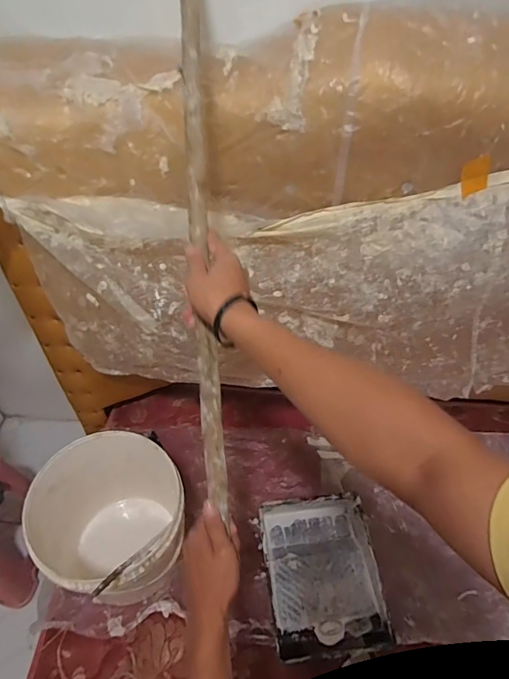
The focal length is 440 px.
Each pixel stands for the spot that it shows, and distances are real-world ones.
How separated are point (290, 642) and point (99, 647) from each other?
1.406 ft

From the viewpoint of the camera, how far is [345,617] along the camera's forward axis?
40.10 inches

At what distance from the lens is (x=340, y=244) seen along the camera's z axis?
0.843m

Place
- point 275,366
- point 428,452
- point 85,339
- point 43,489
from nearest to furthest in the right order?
point 428,452
point 275,366
point 43,489
point 85,339

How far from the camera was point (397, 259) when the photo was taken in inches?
33.65

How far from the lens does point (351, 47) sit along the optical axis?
0.701 metres

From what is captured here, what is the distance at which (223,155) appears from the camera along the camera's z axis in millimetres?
783

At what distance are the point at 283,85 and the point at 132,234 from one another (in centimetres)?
35.0

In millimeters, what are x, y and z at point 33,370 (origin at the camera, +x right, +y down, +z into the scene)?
(-868, 121, 1727)

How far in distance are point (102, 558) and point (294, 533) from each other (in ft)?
1.618

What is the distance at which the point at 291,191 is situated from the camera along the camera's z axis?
841mm

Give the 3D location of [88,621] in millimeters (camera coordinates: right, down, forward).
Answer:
(-380, 645, 1007)

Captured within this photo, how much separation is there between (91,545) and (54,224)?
2.589 feet

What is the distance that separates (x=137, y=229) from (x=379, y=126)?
44.4cm

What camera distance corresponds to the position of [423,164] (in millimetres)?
781

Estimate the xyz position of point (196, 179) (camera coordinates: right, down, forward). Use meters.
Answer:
(-0.070, -0.193, 0.531)

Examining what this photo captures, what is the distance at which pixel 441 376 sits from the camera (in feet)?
3.311

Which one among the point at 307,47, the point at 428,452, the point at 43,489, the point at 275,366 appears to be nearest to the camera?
the point at 428,452

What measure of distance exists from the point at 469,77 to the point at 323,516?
1028 millimetres

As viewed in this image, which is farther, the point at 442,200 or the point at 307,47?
the point at 442,200

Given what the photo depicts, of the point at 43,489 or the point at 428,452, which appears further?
the point at 43,489

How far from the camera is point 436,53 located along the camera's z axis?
0.688 metres

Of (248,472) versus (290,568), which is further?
(248,472)
